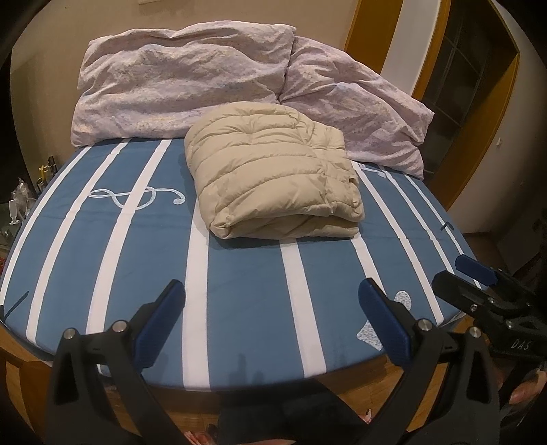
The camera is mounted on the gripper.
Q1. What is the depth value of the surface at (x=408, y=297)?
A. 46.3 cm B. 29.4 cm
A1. B

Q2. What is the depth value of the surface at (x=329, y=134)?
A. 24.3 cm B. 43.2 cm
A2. B

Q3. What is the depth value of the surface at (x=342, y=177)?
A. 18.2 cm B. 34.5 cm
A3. B

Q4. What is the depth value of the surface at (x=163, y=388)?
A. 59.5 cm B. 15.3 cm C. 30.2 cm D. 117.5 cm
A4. B

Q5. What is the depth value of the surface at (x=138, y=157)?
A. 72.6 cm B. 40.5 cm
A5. B

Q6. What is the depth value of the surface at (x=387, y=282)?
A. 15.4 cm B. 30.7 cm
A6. B

